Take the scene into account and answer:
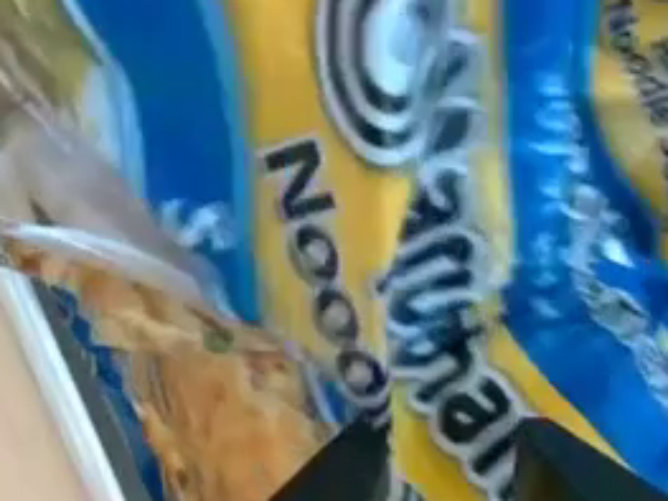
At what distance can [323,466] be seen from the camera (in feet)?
0.285

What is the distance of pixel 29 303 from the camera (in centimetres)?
21.3

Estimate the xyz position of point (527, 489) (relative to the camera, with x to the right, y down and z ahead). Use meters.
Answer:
(0.022, 0.028, 0.092)

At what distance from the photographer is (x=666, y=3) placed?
0.206m

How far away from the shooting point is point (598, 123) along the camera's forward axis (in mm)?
218

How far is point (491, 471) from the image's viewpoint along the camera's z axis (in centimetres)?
10.9

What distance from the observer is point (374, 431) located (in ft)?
0.328

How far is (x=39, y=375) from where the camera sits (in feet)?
0.698

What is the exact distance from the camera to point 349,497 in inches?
3.07

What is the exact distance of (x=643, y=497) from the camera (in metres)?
0.077
